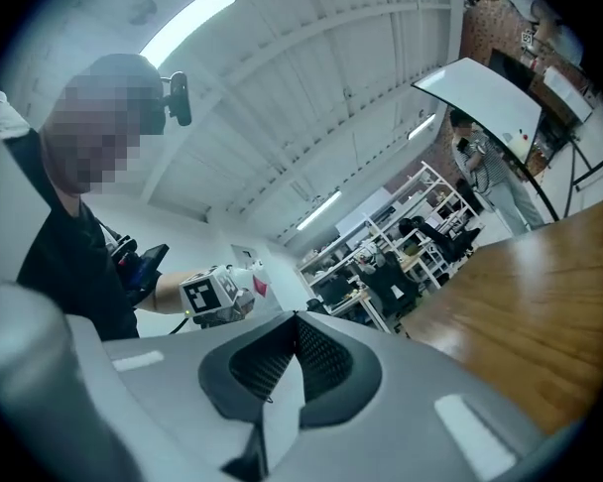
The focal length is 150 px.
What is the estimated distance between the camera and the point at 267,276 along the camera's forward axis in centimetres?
192.0

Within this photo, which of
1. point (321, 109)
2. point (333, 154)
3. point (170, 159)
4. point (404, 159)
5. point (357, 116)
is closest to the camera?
point (170, 159)

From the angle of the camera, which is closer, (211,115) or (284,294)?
(211,115)

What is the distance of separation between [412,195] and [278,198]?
3.776m

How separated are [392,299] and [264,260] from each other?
68.44 inches

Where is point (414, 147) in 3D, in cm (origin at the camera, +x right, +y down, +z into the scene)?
(304.7, -252.9, 310.9)

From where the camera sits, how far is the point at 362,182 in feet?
11.422

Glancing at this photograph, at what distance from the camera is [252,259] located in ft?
6.155

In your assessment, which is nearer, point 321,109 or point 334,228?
point 321,109

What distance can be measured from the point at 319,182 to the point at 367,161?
1323 millimetres

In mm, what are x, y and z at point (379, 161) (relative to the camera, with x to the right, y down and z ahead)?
(1782, -1823, 2980)

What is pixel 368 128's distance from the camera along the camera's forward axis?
216.3 cm

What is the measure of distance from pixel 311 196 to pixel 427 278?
2719mm

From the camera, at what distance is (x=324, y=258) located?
3.381 metres

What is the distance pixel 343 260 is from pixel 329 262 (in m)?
0.727

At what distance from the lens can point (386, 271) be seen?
155.7 cm

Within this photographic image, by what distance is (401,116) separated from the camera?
7.161 feet

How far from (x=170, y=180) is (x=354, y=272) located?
3.319m

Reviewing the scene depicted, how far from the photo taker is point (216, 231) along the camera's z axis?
5.799 ft

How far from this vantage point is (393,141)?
2790 mm

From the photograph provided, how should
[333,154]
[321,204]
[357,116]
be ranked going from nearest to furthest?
[357,116] < [333,154] < [321,204]

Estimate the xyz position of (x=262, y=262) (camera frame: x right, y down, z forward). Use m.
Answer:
(-0.544, 0.297, 2.039)
